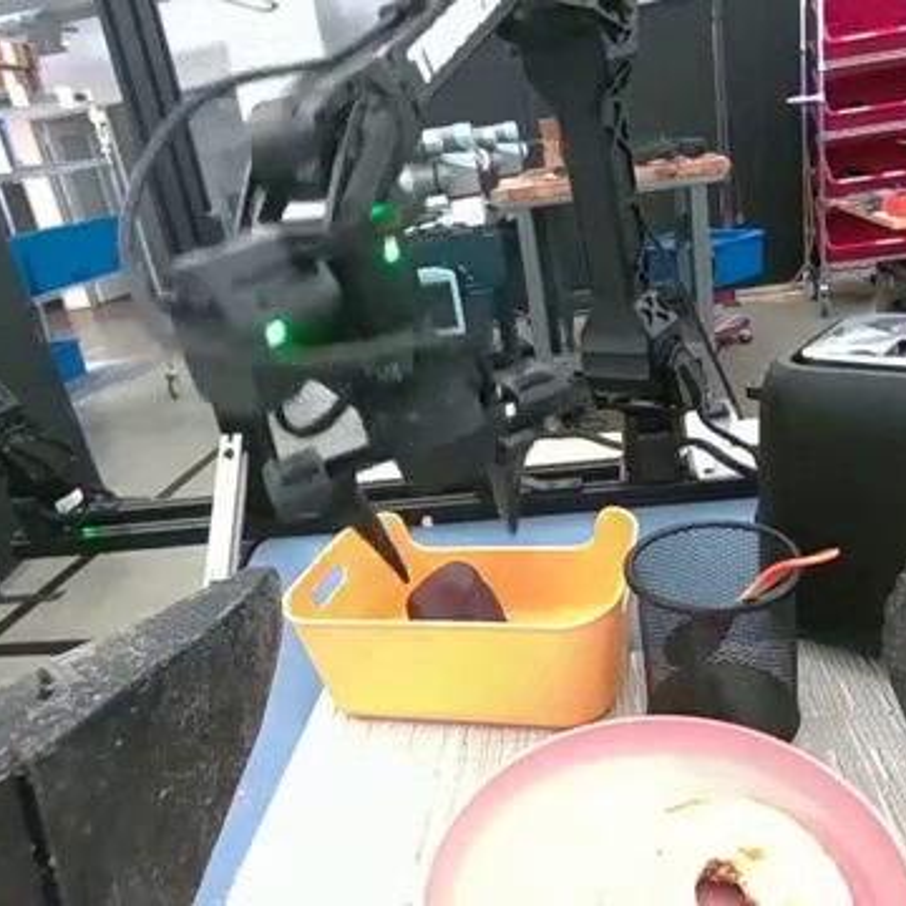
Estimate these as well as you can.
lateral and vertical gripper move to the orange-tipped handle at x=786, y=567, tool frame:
5in right, then 5in down
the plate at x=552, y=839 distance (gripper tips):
12in
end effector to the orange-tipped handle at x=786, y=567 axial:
10in
